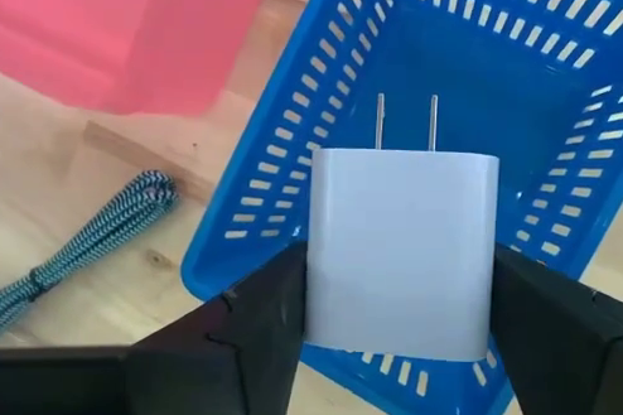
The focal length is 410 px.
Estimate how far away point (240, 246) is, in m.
0.16
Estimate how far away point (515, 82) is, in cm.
17.4
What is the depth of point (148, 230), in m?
0.21
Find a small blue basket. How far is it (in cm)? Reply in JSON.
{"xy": [555, 52], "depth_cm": 16.3}
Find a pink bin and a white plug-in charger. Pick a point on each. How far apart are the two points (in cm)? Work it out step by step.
Pink bin: pixel (117, 38), depth ≈ 20.8 cm
White plug-in charger: pixel (404, 203), depth ≈ 8.8 cm
Offset across the image ≈ 15.7 cm
Depth offset = 20.8 − 8.8 = 12.0 cm
Total distance = √(offset across the image² + depth offset²) = √(15.7² + 12.0²) = 19.8 cm
